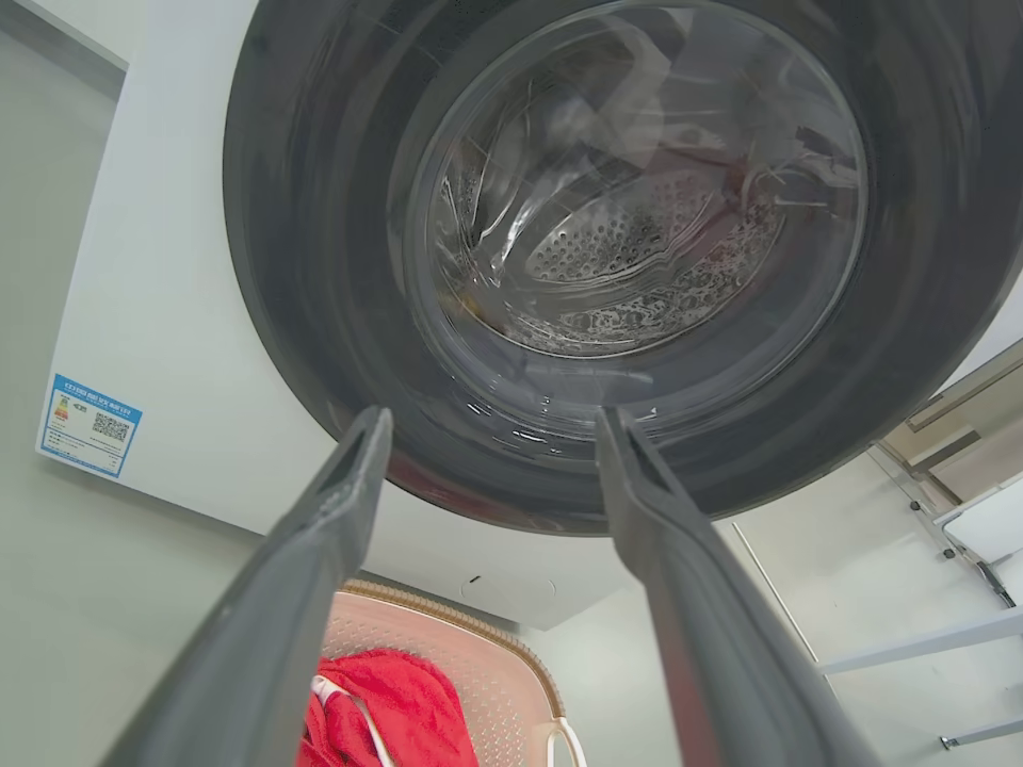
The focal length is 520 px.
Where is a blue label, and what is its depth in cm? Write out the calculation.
Position in the image: (87, 425)
Edges: (46, 412), (132, 442)
Apparent size = sqrt((132 - 46)^2 + (442 - 412)^2) = 91 px
Actual size: about 8.7 cm
Distance from the camera = focal length * actual size / apparent size = 520 * 8.7 / 91 = 49.7 cm
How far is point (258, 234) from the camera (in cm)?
32.9
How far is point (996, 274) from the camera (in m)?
0.313
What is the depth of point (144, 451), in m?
0.505
